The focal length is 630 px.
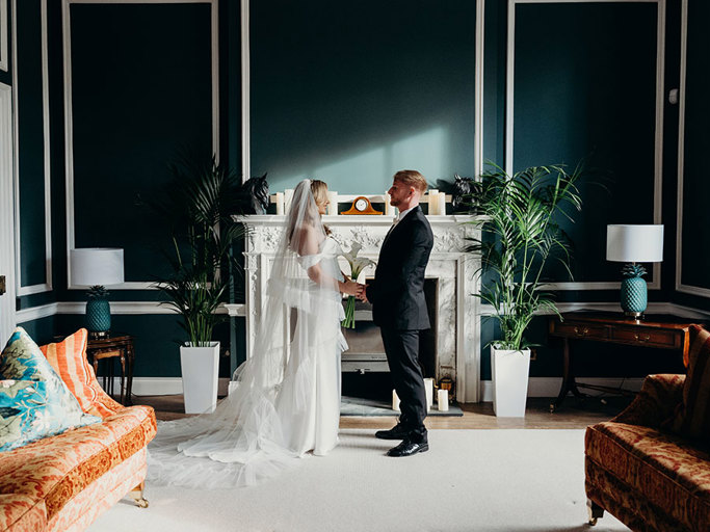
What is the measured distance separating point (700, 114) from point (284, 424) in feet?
13.3

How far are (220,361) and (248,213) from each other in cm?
136

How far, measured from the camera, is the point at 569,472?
369 cm

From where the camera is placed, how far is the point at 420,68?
5.35m

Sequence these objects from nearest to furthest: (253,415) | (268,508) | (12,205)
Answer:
(268,508) < (253,415) < (12,205)

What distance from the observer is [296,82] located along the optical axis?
535cm

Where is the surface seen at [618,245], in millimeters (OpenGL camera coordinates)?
(1992, 153, -4776)

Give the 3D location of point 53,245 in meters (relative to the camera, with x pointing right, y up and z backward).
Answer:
(-2.65, 0.18, -5.55)

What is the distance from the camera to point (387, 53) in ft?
17.6

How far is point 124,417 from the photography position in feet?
10.2

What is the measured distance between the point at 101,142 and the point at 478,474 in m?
4.18

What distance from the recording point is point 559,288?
5471 mm

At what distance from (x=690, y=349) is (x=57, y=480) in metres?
2.73

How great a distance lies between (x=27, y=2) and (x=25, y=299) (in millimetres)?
2436

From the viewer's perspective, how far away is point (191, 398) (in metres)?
5.03

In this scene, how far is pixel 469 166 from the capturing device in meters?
5.37

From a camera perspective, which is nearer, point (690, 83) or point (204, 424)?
point (204, 424)

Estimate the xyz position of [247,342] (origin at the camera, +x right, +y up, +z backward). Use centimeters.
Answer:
(-90, -64, -532)

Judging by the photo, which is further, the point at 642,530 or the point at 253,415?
the point at 253,415

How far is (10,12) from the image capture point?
487 centimetres

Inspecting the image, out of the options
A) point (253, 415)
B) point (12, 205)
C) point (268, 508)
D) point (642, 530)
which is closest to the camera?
point (642, 530)

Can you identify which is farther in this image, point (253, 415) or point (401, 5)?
point (401, 5)

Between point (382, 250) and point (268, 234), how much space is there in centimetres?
149
